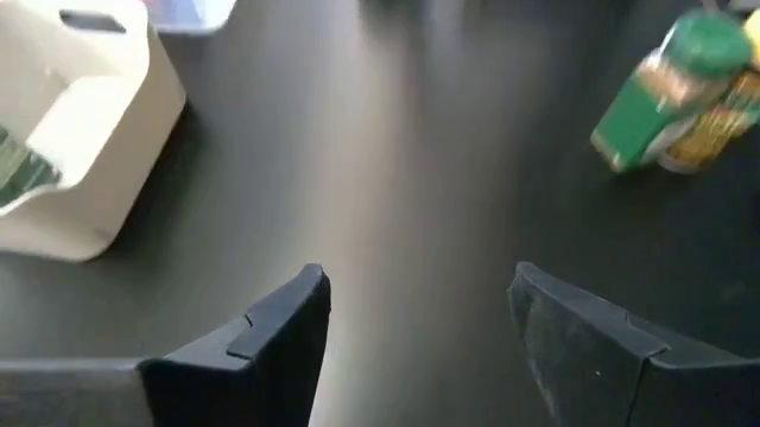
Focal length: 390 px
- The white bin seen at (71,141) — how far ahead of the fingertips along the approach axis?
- Around 9.6 inches to go.
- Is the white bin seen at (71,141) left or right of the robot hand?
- Left, I think.
